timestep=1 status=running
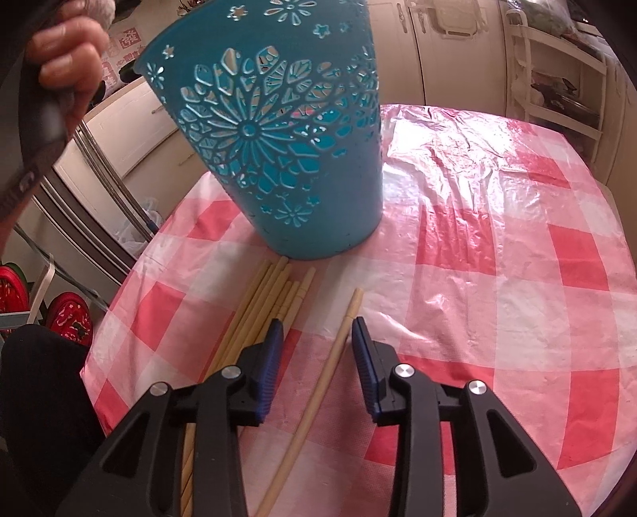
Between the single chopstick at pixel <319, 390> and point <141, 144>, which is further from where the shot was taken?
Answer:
Point <141, 144>
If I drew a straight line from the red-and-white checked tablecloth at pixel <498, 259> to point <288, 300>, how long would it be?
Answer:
13.9 centimeters
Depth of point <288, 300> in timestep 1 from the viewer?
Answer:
15.1 centimeters
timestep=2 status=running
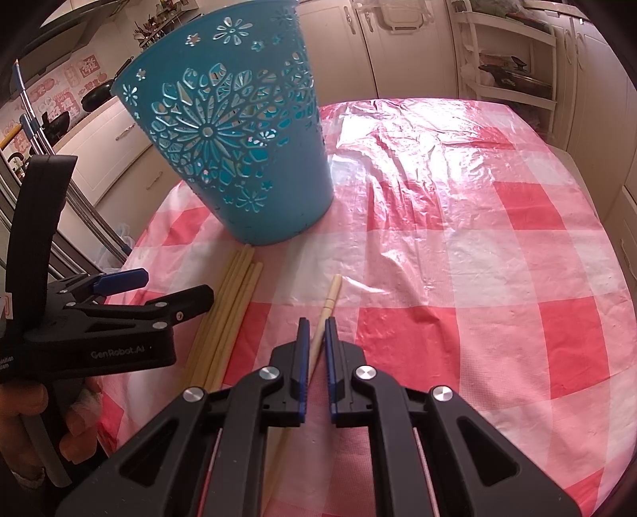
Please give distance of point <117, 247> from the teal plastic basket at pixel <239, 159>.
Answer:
65.2 centimeters
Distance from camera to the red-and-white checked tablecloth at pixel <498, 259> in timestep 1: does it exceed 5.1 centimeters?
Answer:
Yep
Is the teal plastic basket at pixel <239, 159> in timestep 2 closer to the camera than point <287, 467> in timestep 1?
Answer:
Nope
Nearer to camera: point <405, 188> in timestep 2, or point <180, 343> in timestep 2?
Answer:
Point <180, 343> in timestep 2
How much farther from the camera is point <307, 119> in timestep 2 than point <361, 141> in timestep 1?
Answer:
2.0 centimeters
